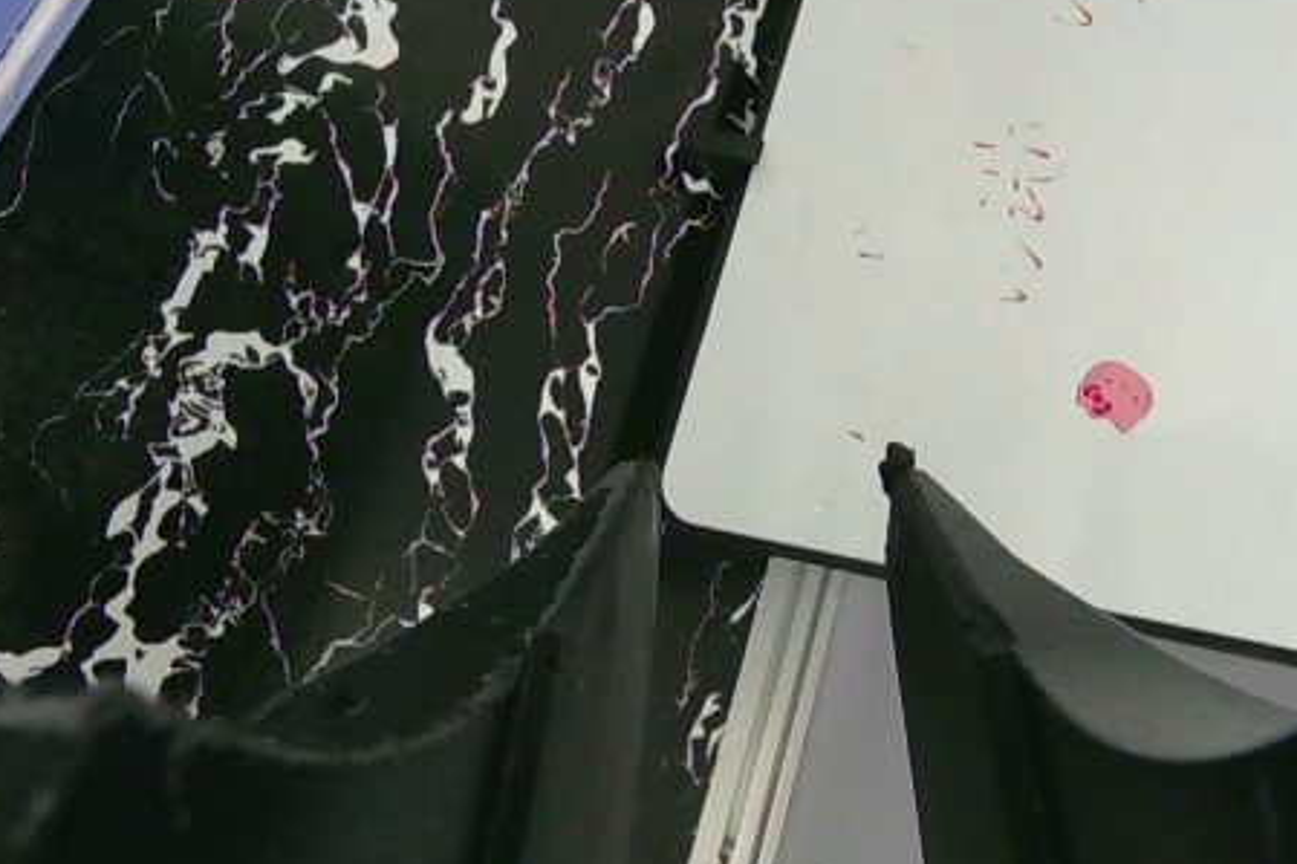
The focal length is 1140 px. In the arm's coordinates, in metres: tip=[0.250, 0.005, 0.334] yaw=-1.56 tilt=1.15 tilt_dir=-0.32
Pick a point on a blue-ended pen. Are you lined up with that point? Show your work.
Blue-ended pen: at (1, 88)
Spot straight below the gripper: (250, 522)
Error right in the picture: about -0.091 m
Error up in the picture: about 0.139 m
Picture right, in the arm's axes = (cos(yaw), sin(yaw)) = (cos(-1.56), sin(-1.56)) = (0.011, -1.000)
Picture up, in the arm's axes = (-sin(yaw), cos(yaw)) = (1.000, 0.011)
Move = error right * picture right + error up * picture up = -0.091 * (0.011, -1.000) + 0.139 * (1.000, 0.011) = (0.138, 0.093) m
Target = tip + move = (0.250, 0.005) + (0.138, 0.093) = (0.388, 0.098) m
Length of the move = sqrt(0.138^2 + 0.093^2) = 0.166 m
Lined up (within 0.02 m)? 0.166 >= 0.02, so no
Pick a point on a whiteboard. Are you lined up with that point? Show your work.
Whiteboard: at (1110, 117)
Spot straight below the gripper: (250, 522)
Error right in the picture: about 0.306 m
Error up in the picture: about 0.173 m
Picture right, in the arm's axes = (cos(yaw), sin(yaw)) = (cos(-1.56), sin(-1.56)) = (0.011, -1.000)
Picture up, in the arm's axes = (-sin(yaw), cos(yaw)) = (1.000, 0.011)
Move = error right * picture right + error up * picture up = 0.306 * (0.011, -1.000) + 0.173 * (1.000, 0.011) = (0.176, -0.304) m
Target = tip + move = (0.250, 0.005) + (0.176, -0.304) = (0.426, -0.299) m
Length of the move = sqrt(0.176^2 + (-0.304)^2) = 0.351 m
Lined up (within 0.02 m)? 0.351 >= 0.02, so no
